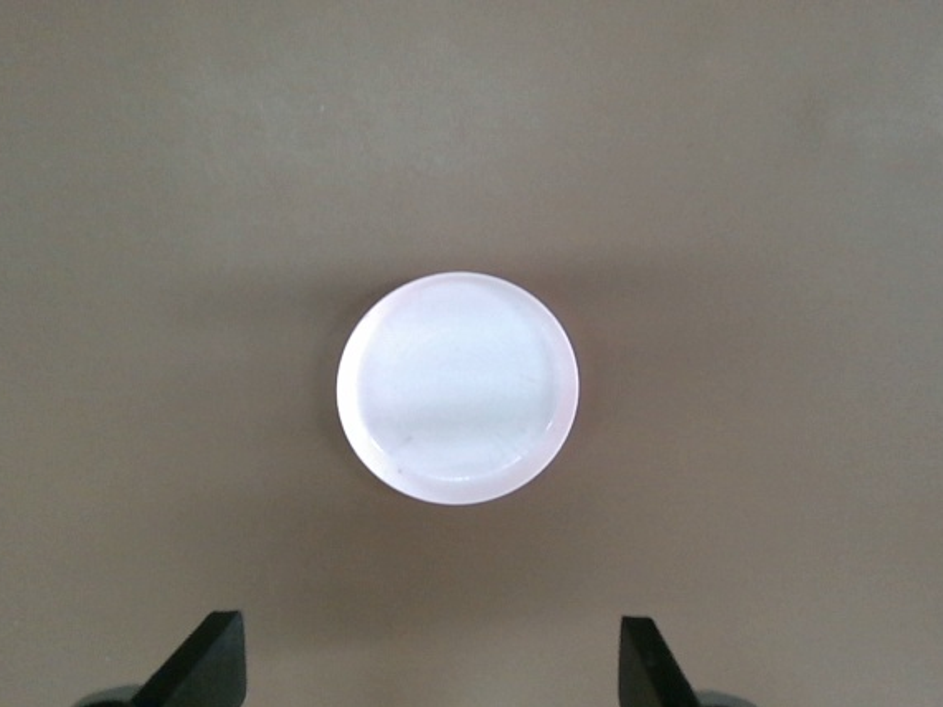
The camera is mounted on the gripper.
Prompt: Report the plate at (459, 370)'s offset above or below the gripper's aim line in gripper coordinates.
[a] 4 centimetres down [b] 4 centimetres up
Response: [b]

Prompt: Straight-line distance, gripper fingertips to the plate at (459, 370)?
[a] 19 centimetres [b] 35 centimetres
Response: [b]

